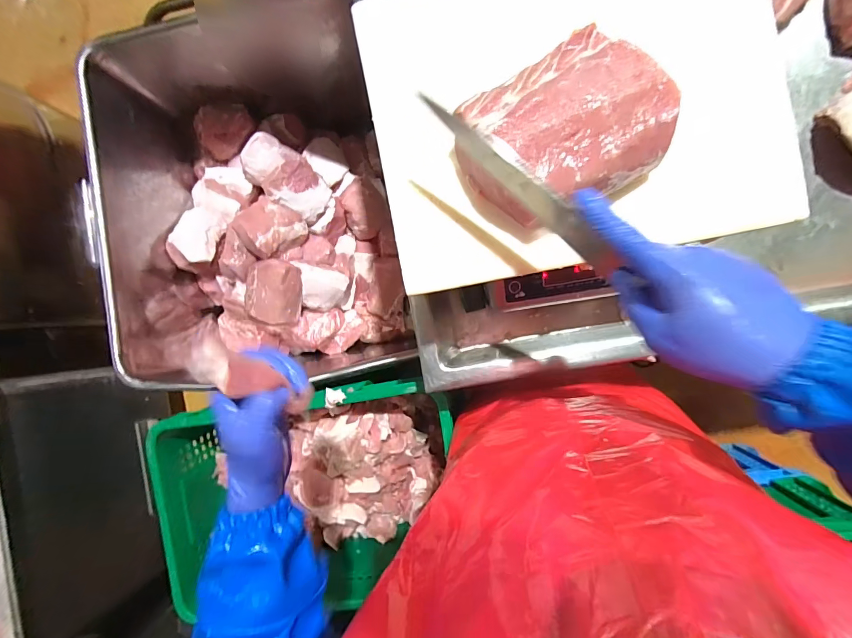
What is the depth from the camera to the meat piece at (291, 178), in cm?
96.0
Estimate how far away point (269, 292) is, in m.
0.890
